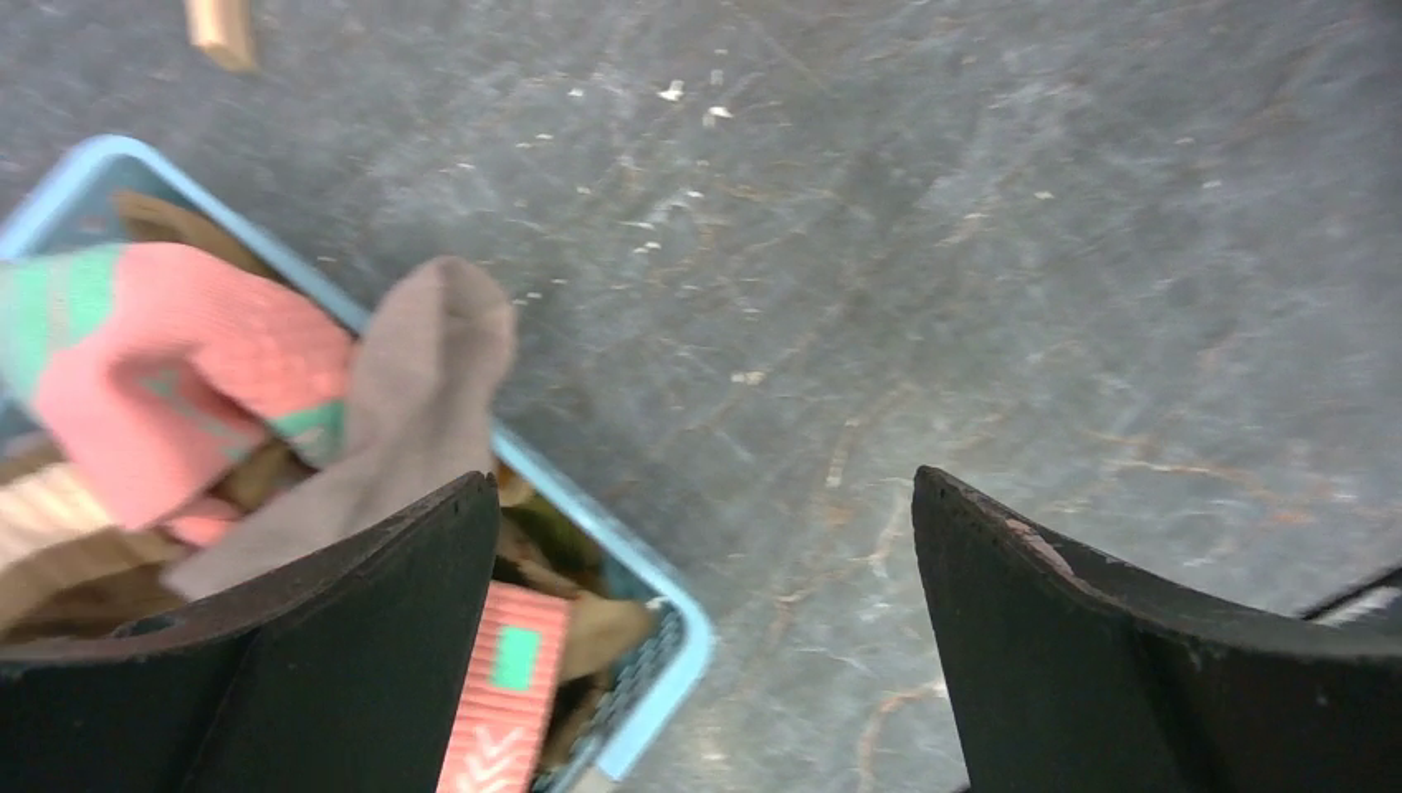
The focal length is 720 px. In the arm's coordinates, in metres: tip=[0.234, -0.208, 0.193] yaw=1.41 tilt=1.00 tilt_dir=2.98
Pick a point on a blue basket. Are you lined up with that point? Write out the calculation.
Blue basket: pixel (65, 218)
Going straight down, the gripper lands at: (707, 484)
Error right in the image ≈ -0.236 m
Error up in the image ≈ 0.100 m
Image right, in the arm's axes = (cos(yaw), sin(yaw)) = (cos(1.41), sin(1.41)) = (0.160, 0.987)
Image up, in the arm's axes = (-sin(yaw), cos(yaw)) = (-0.987, 0.160)
Move = error right * image right + error up * image up = -0.236 * (0.160, 0.987) + 0.100 * (-0.987, 0.160) = (-0.136, -0.217) m
Goal = tip + move = (0.234, -0.208) + (-0.136, -0.217) = (0.098, -0.425) m
Distance to move = sqrt((-0.136)^2 + (-0.217)^2) = 0.256 m
Lined up (within 0.02 m)? 0.256 >= 0.02, so no
